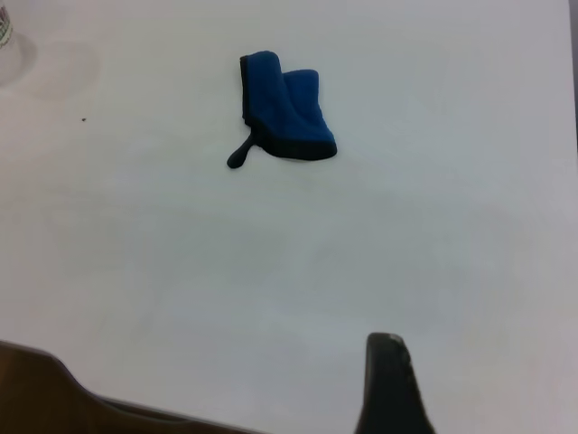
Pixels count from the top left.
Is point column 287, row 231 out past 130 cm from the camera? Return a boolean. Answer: False
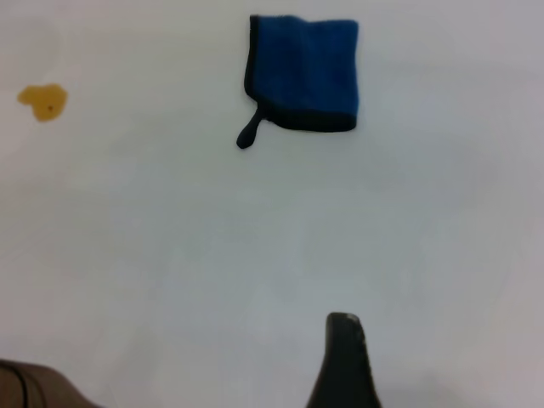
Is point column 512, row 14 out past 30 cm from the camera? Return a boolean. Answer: True
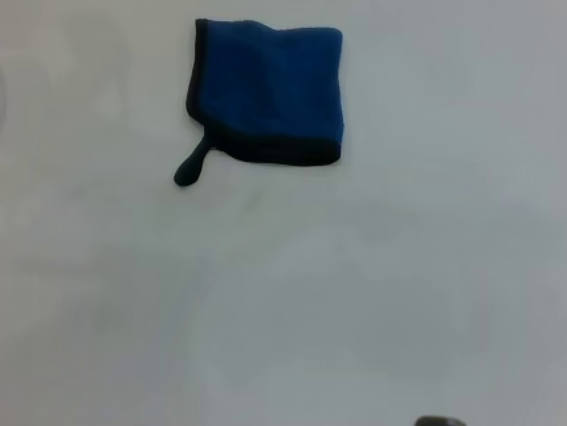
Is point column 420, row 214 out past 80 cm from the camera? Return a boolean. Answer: False
